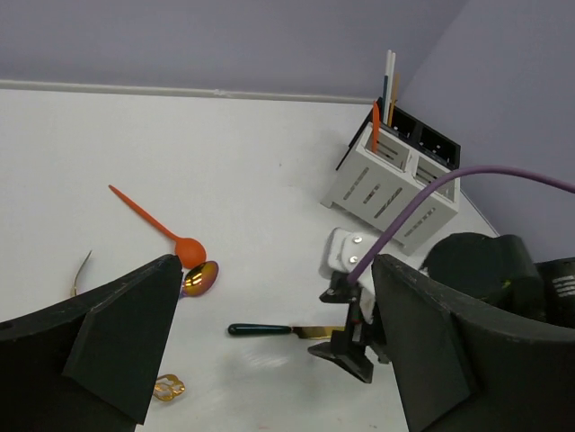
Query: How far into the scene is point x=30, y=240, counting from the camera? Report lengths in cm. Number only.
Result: 40.8
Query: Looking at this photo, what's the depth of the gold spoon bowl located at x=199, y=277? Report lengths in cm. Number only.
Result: 43.3
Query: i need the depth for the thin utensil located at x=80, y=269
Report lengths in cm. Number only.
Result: 40.6
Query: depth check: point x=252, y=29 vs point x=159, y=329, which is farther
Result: point x=252, y=29
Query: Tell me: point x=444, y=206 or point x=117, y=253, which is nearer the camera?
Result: point x=117, y=253
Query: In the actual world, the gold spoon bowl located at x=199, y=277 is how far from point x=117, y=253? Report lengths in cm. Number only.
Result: 10.9
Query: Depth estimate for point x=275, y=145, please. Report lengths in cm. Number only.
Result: 68.5
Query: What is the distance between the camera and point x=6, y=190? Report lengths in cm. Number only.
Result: 43.6
